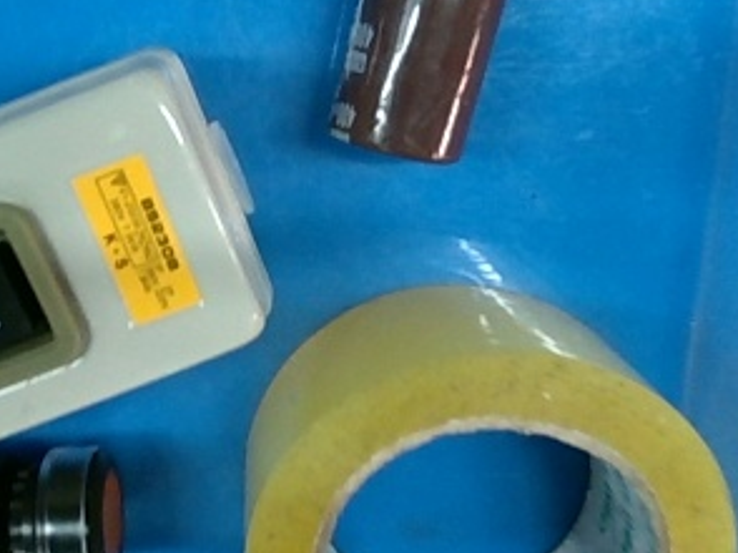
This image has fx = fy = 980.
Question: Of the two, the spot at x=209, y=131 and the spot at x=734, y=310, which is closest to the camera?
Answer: the spot at x=209, y=131

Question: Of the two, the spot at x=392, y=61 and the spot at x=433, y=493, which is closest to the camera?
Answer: the spot at x=392, y=61

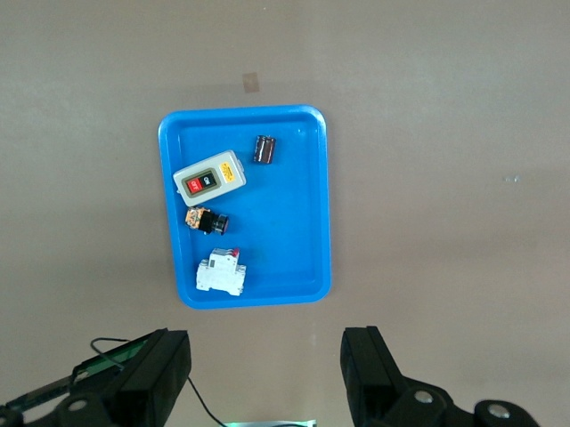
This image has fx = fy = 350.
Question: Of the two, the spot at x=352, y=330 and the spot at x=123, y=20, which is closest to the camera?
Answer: the spot at x=352, y=330

